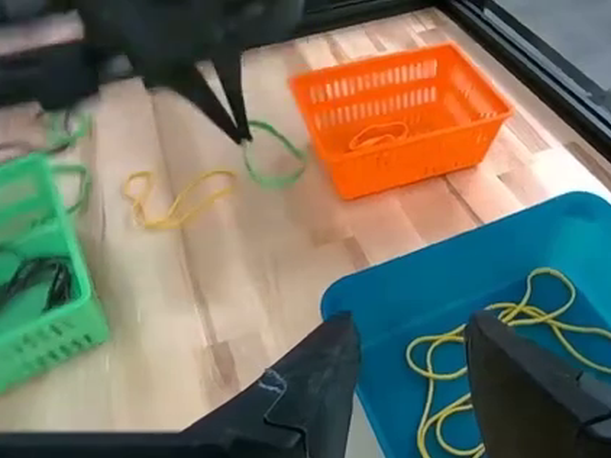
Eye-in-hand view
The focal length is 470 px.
Query: If a printed copy of the photo were rotated by 180 degrees twice, where would the green basket at x=0, y=287 be, right or left?
A) left
B) right
Result: A) left
Query: Which way should the camera turn, left or right, for the blue basket at x=550, y=316 to still be visible after whatever is at the centre of the current view has left the frame?
A) left
B) right
Result: B) right
Query: Which of the image's two halves, left or right, should you print if you want the part of the blue basket at x=550, y=316 in the print?
A) right
B) left
Result: A) right
Query: Is the horizontal gap from the green basket at x=0, y=287 to the right edge bigger than half the image width?
A) yes
B) no
Result: A) yes
